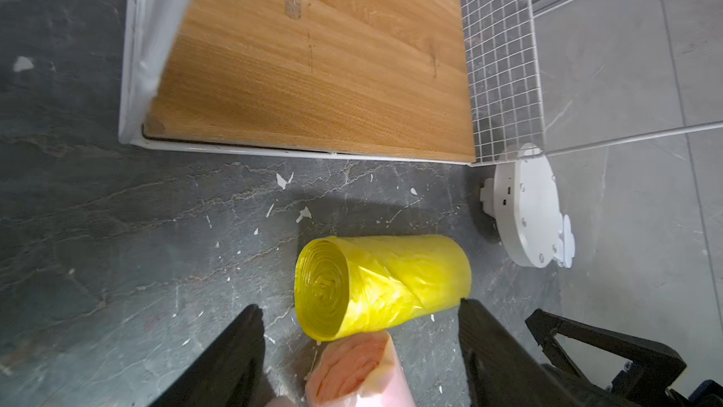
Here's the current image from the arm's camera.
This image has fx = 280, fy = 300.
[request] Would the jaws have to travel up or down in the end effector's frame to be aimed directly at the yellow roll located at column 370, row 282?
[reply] In the end effector's frame, the vertical direction toward the yellow roll located at column 370, row 282 is down.
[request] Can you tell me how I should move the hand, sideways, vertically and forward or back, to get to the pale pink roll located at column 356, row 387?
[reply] Shift 0.3 centimeters to the left, 7.6 centimeters down and 1.9 centimeters forward.
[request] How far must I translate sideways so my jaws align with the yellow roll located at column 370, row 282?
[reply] It comes to 0.4 centimeters to the right.
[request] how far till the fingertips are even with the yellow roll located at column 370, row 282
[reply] Roughly 3.8 centimeters ahead of the tips.
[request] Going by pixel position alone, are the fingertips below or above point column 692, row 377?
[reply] In the photo, the fingertips are above point column 692, row 377.
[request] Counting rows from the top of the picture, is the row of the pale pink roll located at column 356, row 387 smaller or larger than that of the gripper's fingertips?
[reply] The row number is larger for the pale pink roll located at column 356, row 387.
